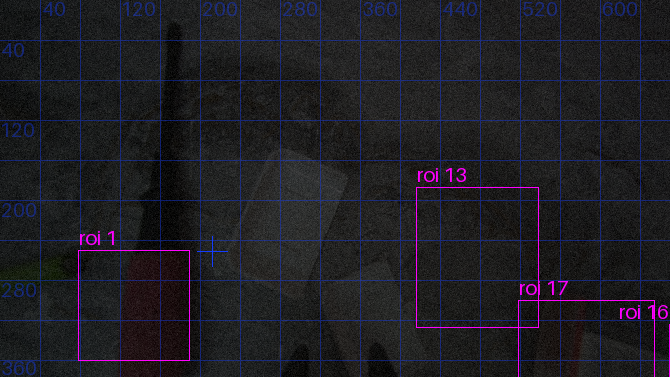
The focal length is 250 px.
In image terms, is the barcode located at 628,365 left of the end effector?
no

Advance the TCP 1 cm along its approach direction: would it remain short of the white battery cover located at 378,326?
yes

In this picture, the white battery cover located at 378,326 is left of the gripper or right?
right

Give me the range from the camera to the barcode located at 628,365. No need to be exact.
10 cm

